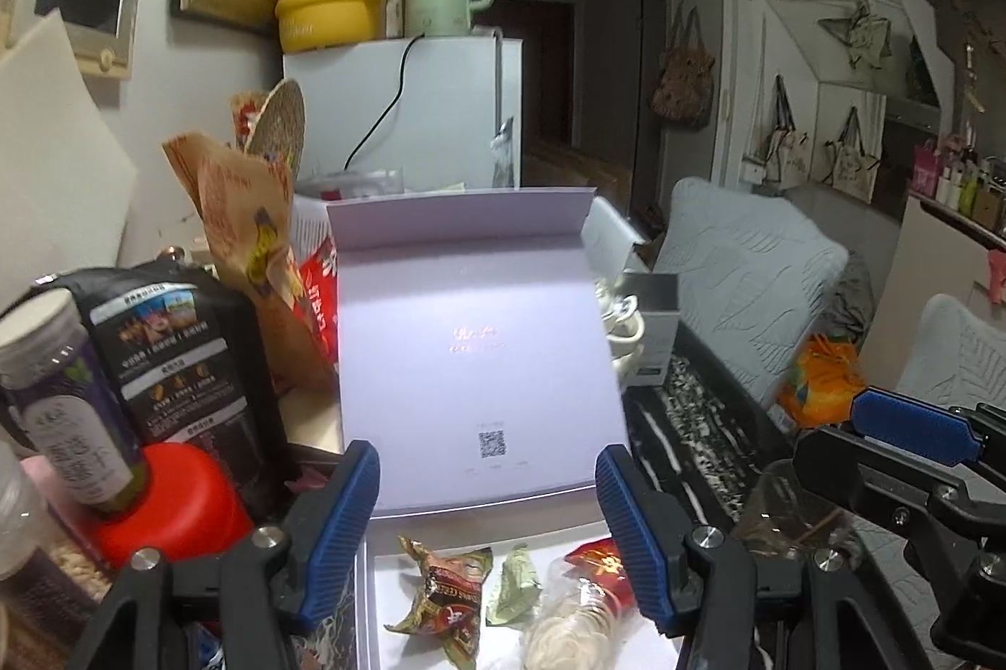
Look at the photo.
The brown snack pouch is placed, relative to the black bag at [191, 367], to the right in this shot.
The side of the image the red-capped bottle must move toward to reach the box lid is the right.
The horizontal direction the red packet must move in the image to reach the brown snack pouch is left.
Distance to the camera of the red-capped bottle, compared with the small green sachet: closer.
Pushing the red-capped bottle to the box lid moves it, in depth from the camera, farther
